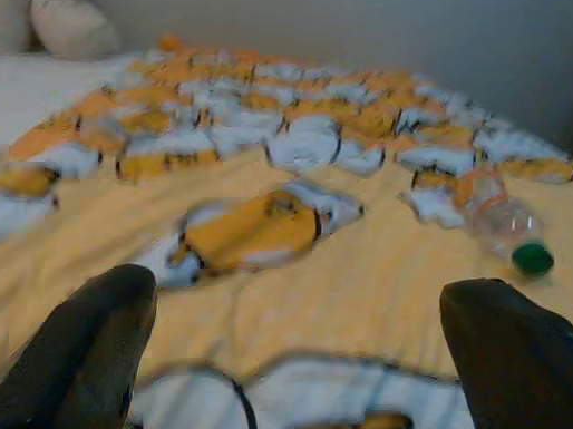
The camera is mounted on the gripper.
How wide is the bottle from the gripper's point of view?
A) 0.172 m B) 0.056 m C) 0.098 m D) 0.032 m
B) 0.056 m
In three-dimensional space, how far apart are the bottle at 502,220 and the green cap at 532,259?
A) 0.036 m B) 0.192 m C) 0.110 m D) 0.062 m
D) 0.062 m
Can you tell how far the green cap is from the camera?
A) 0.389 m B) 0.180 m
A) 0.389 m
